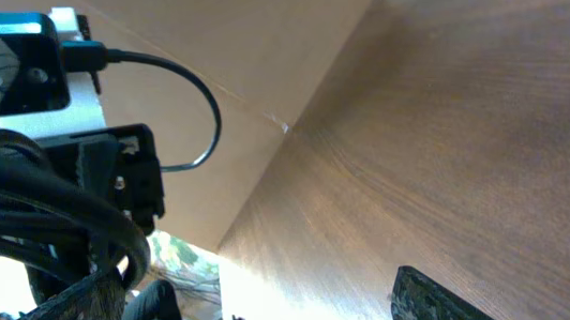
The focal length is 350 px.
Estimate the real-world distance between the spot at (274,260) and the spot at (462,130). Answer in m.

0.38 metres.

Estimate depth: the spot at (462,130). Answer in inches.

16 inches.

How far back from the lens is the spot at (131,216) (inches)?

8 inches.

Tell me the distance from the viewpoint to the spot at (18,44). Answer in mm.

147 millimetres.

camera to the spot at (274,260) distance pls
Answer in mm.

629 millimetres.

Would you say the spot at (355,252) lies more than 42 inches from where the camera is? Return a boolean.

False

